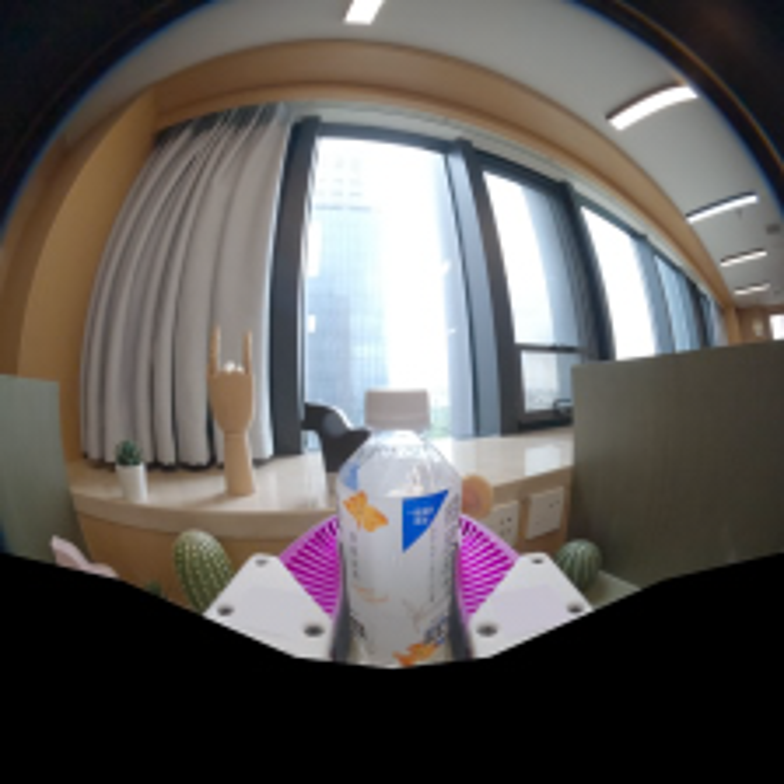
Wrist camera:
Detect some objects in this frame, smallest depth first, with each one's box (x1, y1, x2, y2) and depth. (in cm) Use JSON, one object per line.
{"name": "green cactus plush", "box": [175, 528, 234, 612], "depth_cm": 27.4}
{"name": "green cactus plush", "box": [556, 539, 602, 592], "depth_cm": 36.9}
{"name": "wooden hand model", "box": [206, 326, 256, 497], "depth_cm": 45.1}
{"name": "white power outlet", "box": [483, 500, 518, 546], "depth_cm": 45.7}
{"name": "white power outlet", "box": [525, 486, 564, 539], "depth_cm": 48.3}

